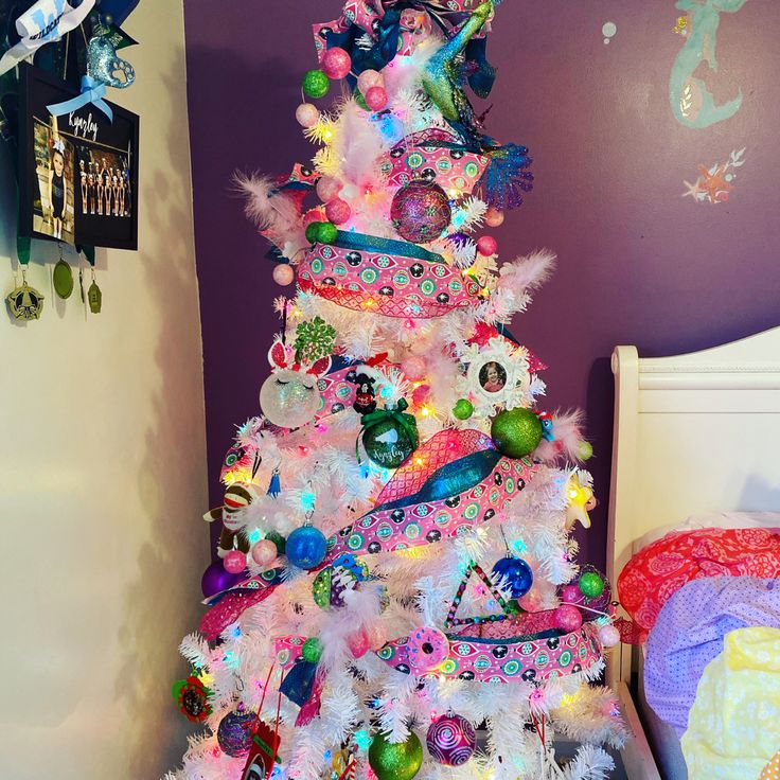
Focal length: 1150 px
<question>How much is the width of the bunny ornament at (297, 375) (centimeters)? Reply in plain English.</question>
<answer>To grasp the bunny ornament at (297, 375), the gripper must open about 9.7 cm.</answer>
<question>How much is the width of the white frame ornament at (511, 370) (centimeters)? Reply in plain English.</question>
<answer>To grasp the white frame ornament at (511, 370), the gripper must open about 11.9 cm.</answer>
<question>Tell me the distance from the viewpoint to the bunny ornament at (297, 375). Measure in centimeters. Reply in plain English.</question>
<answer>The estimated depth of the bunny ornament at (297, 375) from the camera is 211.4 cm.</answer>
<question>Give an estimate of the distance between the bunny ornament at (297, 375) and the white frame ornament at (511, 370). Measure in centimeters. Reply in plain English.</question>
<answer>The bunny ornament at (297, 375) and the white frame ornament at (511, 370) are 39.4 cm apart.</answer>
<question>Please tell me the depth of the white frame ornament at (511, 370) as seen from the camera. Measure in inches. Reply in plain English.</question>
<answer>The estimated depth of the white frame ornament at (511, 370) from the camera is 83.5 in.</answer>
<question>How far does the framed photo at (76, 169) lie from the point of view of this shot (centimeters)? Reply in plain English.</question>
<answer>Measured from the camera, the framed photo at (76, 169) is 190.0 cm away.</answer>
